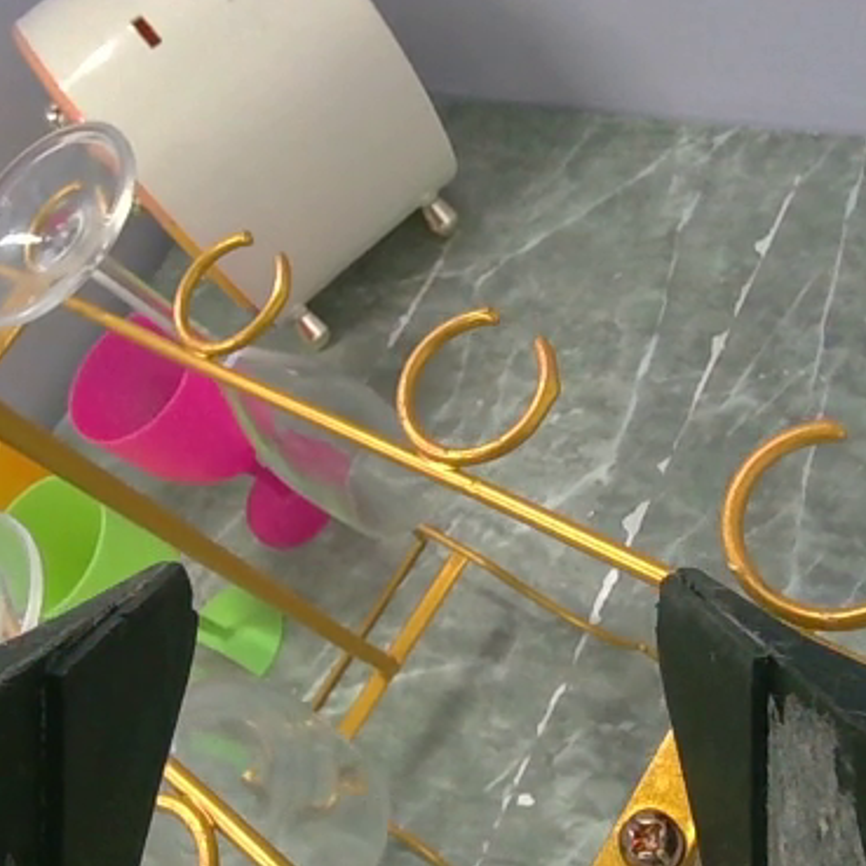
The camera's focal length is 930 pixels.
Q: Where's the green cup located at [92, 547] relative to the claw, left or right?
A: left
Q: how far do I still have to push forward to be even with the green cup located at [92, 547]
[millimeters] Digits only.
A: 219
